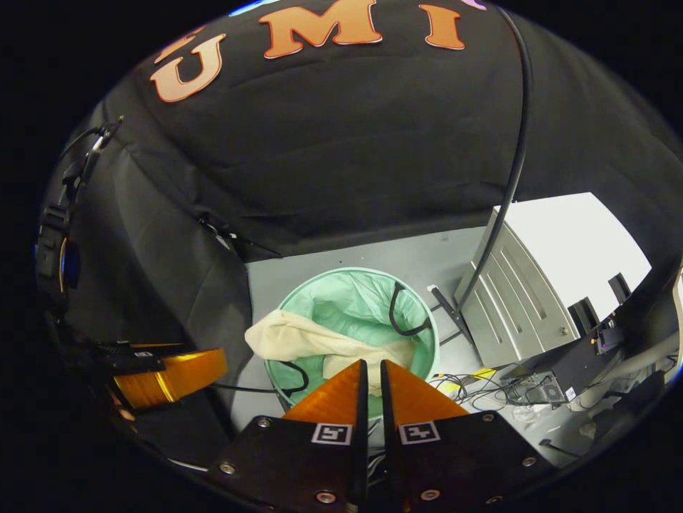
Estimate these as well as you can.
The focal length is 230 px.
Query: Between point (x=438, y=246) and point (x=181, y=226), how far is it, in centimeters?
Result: 125.7 cm
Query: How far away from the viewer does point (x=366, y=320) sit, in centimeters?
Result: 75.1 cm
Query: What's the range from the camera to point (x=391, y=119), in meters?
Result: 0.621 m
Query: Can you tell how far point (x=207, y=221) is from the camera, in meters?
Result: 0.966 m
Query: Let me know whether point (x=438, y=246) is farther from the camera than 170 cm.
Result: No
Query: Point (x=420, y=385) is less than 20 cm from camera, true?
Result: Yes
